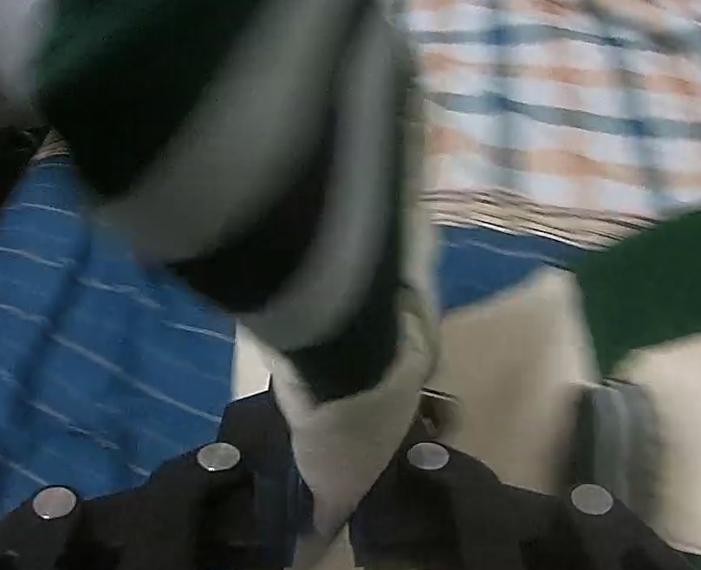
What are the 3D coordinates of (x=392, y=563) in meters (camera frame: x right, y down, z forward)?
(0.007, 0.045, 0.076)

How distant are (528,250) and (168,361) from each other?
0.30 meters

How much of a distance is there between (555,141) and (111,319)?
17.08 inches

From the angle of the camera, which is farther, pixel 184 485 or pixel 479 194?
pixel 479 194

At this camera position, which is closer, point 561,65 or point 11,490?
point 11,490

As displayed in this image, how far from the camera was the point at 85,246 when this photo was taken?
1.601ft

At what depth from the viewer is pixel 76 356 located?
421 millimetres

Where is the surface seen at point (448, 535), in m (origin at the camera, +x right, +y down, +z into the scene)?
(0.015, 0.038, 0.072)

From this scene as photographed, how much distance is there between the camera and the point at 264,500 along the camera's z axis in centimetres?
7.9

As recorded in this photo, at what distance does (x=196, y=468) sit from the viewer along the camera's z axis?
82 mm

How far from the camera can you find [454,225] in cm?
43.3

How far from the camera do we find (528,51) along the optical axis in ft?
1.69

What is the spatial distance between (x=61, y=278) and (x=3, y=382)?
4.72 inches

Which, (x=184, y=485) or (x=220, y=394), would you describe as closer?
(x=184, y=485)

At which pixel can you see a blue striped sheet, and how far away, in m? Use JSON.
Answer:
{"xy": [106, 318], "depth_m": 0.439}

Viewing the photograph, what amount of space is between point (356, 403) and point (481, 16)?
0.61m

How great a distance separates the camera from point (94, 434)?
0.38 meters

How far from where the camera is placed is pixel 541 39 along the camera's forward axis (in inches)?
20.47
